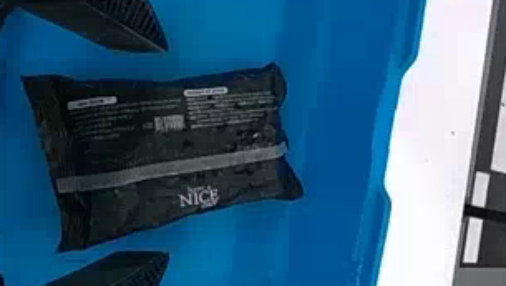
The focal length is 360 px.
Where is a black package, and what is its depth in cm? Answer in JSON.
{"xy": [173, 148], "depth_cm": 19.9}
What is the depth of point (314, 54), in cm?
27.0
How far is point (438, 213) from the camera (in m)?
0.35
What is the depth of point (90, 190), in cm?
18.0
